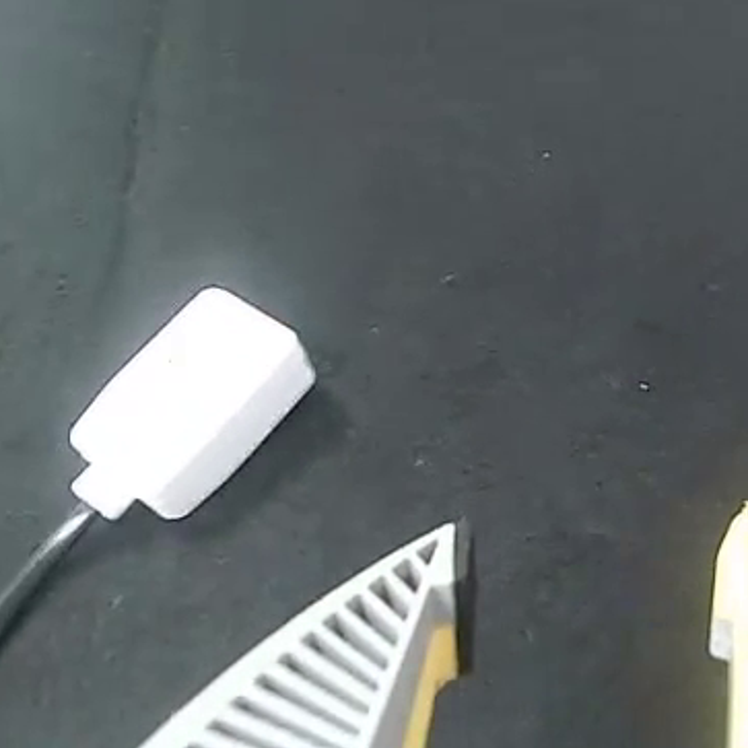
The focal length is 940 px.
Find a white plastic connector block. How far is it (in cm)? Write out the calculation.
Pixel: (215, 380)
Edges: (91, 506), (274, 322)
Span in the image = √((274 − 91)² + (506 − 322)²) = 260 px
True span ≈ 5.9 cm
Depth = focal length × true span / span in the image = 940 × 5.9 / 260 = 21.3 cm
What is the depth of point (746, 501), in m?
0.225
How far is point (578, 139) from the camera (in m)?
0.304
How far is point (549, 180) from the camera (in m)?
0.293
